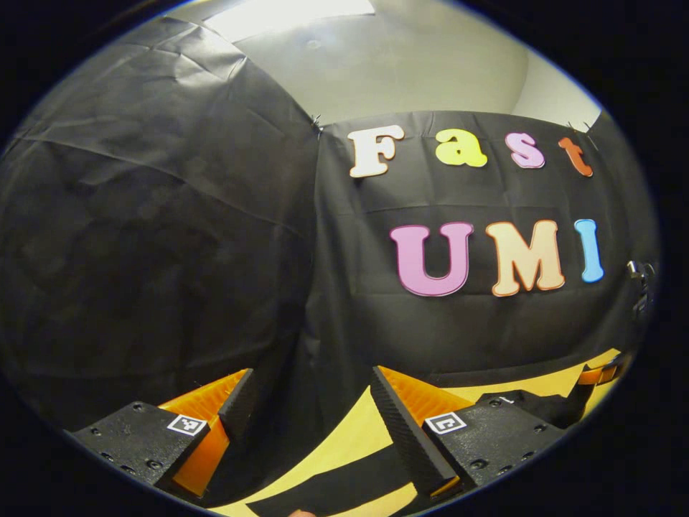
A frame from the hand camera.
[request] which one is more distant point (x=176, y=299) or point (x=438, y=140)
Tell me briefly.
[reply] I think point (x=438, y=140).
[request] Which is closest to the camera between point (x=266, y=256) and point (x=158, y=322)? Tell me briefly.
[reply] Point (x=158, y=322) is nearer.
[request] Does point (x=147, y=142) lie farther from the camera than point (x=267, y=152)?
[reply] No
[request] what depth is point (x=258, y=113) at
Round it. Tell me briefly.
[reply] Estimated at 22 inches.
